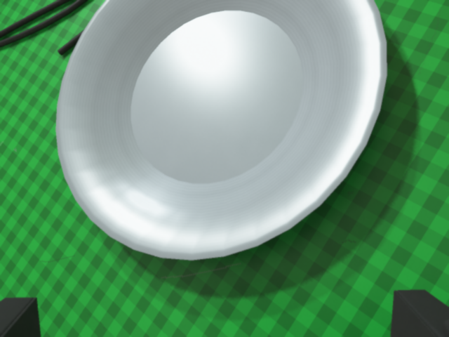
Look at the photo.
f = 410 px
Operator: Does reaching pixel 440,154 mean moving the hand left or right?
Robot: Right, judging by the image.
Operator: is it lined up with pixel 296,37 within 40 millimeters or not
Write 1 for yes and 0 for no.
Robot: 0
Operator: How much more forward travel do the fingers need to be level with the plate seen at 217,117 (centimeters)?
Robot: 10.1 centimeters along the approach axis.
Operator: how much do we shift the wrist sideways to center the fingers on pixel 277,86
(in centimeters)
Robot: Close to 3.0 centimeters right.
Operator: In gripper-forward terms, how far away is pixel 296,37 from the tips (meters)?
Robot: About 0.101 meters along the axis.
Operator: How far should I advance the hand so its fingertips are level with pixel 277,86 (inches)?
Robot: Roughly 3.7 inches ahead of the tips.
